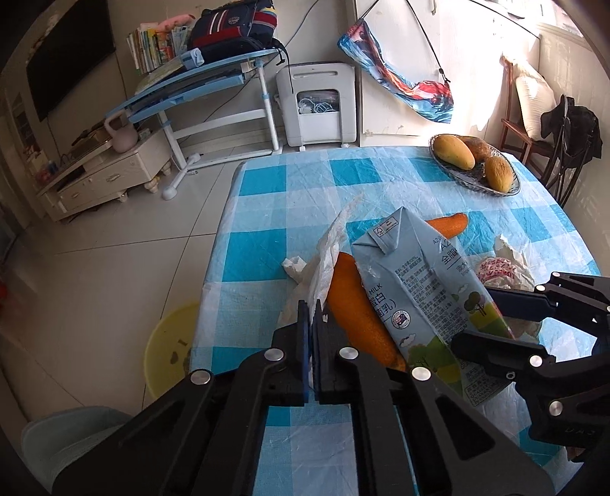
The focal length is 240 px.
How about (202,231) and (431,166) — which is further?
(202,231)

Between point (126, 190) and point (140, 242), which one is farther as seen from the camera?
point (126, 190)

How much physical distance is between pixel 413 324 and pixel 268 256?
13.2 cm

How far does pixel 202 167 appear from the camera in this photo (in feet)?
4.128

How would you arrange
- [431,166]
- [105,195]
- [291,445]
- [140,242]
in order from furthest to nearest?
1. [105,195]
2. [140,242]
3. [431,166]
4. [291,445]

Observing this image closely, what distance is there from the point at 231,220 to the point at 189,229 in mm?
792

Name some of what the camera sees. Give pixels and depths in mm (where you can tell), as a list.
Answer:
- orange carrot (355,305): 136 mm
- chair (523,136)
- white plastic bag (328,248)
- desk (198,88): 675 mm
- yellow basin (168,347): 379 mm
- pale bin (65,439)

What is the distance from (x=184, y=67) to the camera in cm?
65.1

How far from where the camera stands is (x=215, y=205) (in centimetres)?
99.2

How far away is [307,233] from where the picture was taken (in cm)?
21.7

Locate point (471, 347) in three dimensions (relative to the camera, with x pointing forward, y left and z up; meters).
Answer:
(0.087, -0.084, -0.050)

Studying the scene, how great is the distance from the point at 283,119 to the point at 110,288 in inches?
44.47

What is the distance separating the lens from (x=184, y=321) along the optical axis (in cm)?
40.0

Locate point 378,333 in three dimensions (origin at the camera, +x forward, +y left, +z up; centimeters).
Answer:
(12.3, -4.3, -4.8)

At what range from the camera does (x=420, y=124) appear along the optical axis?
3.311 ft

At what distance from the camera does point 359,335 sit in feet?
0.418

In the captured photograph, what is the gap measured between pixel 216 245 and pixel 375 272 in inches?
5.96

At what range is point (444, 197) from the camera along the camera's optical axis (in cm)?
23.3
